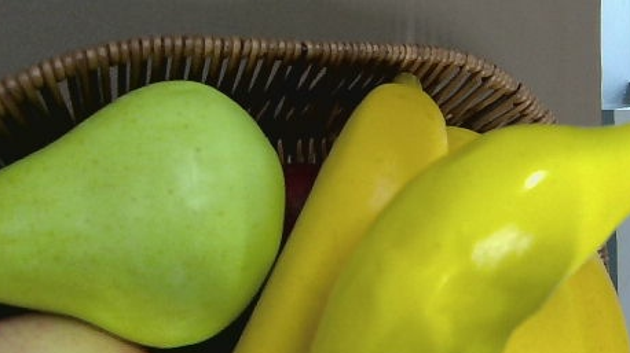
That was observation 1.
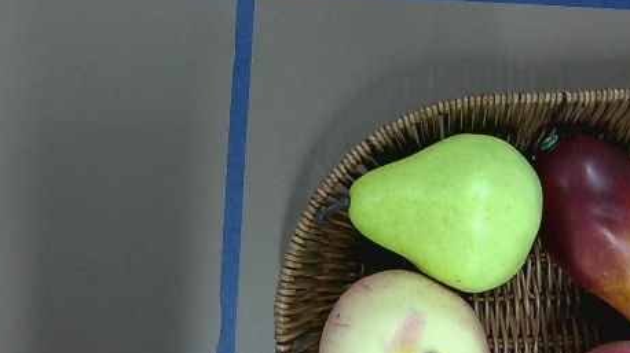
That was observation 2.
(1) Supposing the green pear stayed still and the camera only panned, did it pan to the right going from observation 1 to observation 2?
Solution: no
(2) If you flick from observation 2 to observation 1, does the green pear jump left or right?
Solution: left
